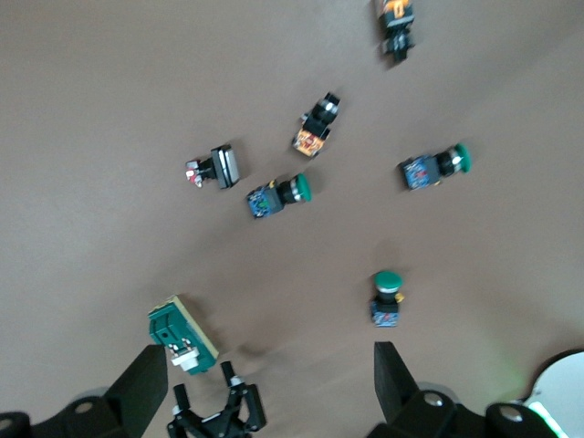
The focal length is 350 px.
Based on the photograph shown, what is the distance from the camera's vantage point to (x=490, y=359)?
1.833 ft

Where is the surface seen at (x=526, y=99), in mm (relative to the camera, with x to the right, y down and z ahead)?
(286, -149, 430)

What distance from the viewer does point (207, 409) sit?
1.960ft

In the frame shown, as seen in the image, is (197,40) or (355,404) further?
(355,404)

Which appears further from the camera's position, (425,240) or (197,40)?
(425,240)

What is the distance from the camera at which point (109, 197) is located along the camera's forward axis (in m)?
0.474

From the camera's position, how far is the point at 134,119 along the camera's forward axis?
441mm

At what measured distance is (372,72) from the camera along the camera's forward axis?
0.421 metres

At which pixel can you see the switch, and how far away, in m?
[182,335], 0.499 m

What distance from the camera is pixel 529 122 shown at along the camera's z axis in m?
0.439

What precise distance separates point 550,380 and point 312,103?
55.7 centimetres

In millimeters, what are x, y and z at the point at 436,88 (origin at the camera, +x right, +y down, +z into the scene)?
(173, -161, 426)

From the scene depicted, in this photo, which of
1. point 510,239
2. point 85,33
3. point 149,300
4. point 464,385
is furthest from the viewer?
point 464,385

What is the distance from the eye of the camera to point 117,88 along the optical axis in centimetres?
42.9

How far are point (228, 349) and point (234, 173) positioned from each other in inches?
11.32

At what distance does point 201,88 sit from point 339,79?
0.552 ft

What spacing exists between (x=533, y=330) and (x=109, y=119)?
2.228 ft

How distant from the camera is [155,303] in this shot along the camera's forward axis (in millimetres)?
528
